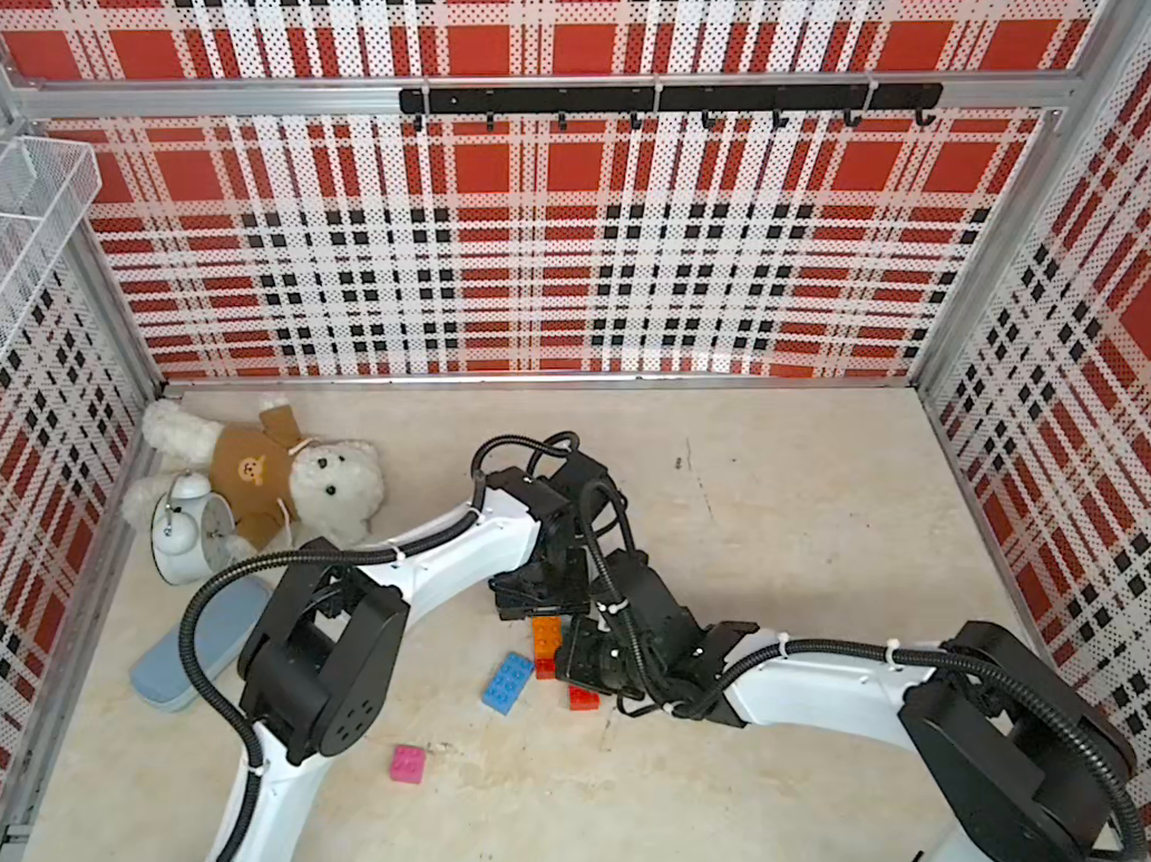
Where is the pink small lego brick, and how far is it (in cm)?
(407, 761), 86.2 cm
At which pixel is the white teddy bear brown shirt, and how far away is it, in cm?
(281, 487), 102.9 cm
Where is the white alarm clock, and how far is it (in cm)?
(192, 536), 92.8 cm
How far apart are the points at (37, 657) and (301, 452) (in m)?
0.398
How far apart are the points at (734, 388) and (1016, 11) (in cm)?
58.7
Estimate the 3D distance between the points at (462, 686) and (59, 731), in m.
0.454
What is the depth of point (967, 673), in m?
0.519
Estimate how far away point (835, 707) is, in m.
0.561
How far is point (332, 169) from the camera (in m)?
1.009
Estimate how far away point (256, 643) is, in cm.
57.3
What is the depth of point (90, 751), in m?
0.892
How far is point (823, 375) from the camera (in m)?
1.271
